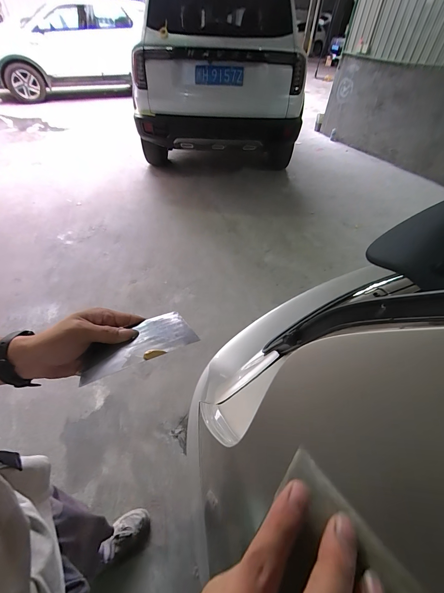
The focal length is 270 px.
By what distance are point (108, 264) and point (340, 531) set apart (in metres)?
2.18

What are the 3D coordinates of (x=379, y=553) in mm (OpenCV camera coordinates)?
(85, 138, 145)

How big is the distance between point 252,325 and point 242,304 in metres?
0.99

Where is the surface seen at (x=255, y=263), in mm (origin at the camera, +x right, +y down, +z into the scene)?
(288, -284, 2320)

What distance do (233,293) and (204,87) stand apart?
5.618 ft

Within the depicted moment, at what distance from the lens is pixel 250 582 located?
0.14 m

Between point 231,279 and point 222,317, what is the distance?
1.181 ft

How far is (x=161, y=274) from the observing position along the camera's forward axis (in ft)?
7.17

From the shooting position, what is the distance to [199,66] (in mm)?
2104

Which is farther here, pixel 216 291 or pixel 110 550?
pixel 216 291

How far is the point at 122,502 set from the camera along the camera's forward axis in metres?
1.12

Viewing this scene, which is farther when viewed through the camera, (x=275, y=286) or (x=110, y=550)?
(x=275, y=286)

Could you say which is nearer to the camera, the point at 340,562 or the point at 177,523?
the point at 340,562

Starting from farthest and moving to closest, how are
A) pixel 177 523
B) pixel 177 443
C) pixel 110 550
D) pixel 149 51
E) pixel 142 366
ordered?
pixel 149 51, pixel 142 366, pixel 177 443, pixel 177 523, pixel 110 550

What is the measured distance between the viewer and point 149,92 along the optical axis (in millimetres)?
1957

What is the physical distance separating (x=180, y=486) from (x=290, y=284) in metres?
1.53

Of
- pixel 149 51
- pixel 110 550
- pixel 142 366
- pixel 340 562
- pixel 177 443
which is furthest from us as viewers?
pixel 149 51

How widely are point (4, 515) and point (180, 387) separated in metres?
1.18

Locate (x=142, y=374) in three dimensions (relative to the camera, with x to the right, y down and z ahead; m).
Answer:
(-0.438, 0.427, 1.492)

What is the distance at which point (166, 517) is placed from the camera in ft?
3.63

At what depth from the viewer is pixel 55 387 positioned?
1.38 metres

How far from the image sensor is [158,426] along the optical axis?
1.31 metres

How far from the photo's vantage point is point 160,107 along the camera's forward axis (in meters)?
2.07
